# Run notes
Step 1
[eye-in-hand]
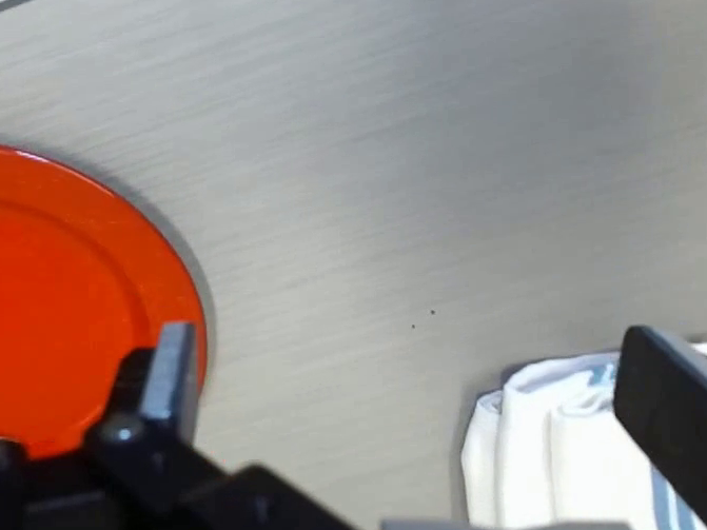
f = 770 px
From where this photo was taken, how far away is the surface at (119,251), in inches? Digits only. 16.4
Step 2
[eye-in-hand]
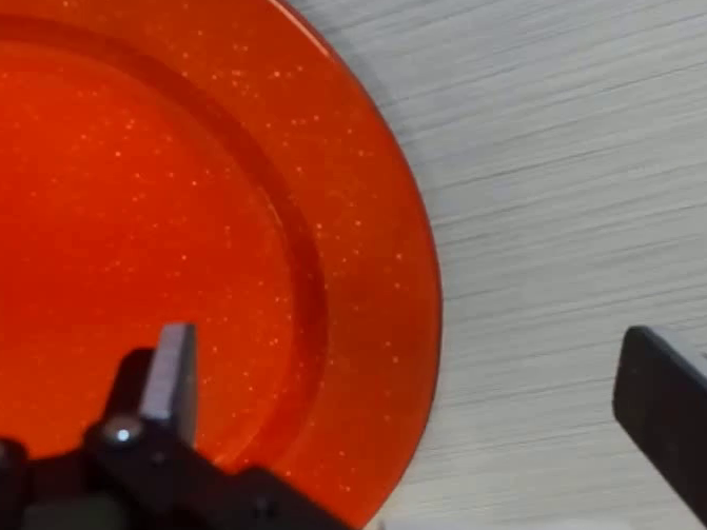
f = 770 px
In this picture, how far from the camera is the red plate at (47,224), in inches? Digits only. 9.5
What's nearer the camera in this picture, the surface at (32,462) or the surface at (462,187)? surface at (32,462)
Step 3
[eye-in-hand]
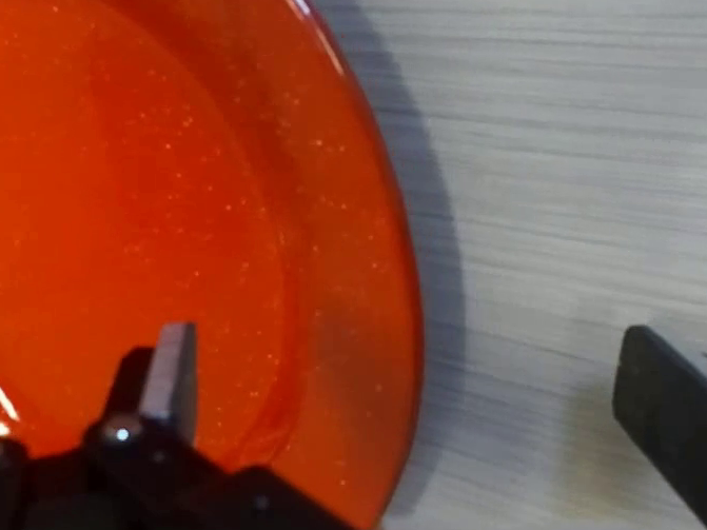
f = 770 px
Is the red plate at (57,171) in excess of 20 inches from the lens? No
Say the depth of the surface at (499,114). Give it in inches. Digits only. 6.8
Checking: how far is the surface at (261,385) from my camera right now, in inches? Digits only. 9.1
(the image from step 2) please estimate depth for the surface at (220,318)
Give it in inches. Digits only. 9.8
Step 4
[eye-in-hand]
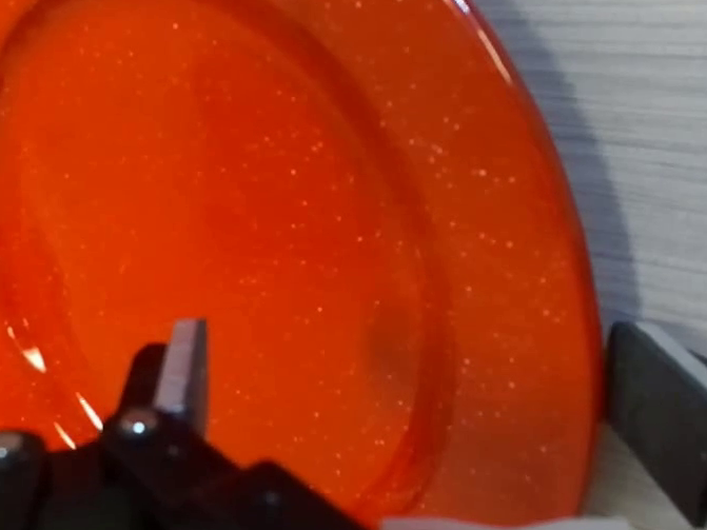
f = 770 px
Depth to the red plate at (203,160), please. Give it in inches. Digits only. 8.6
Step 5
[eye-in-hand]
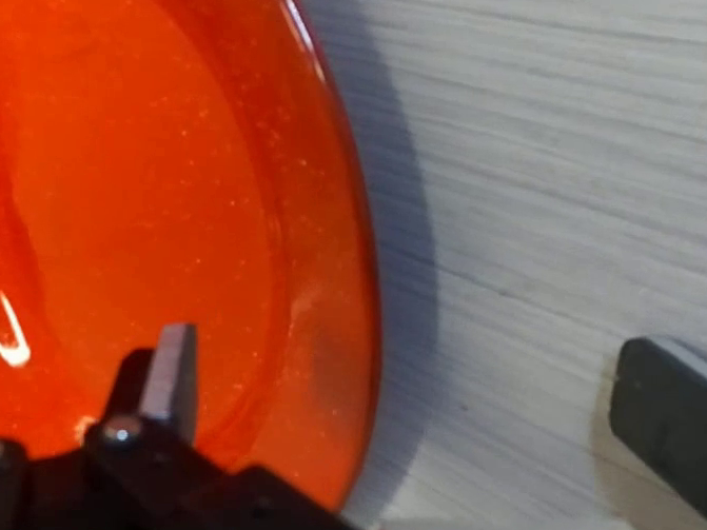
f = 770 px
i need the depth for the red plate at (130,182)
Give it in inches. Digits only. 9.4
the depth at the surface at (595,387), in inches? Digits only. 6.6
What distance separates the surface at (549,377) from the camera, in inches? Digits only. 6.8
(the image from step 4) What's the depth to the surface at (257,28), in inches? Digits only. 7.5
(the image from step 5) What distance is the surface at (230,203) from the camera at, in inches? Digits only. 8.4
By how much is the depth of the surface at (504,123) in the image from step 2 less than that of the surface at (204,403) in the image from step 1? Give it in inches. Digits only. 10.7
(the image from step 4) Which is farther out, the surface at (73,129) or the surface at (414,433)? surface at (73,129)
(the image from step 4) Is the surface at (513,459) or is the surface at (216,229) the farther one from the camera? surface at (216,229)
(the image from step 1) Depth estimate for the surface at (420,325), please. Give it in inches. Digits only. 19.2
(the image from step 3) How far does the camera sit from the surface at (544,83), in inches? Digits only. 6.6
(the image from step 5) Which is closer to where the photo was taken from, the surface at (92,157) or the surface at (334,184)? surface at (334,184)
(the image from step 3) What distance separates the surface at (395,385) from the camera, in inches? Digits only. 7.6
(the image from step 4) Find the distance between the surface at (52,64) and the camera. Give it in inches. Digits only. 9.3
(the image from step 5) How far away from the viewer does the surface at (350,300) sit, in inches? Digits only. 7.0
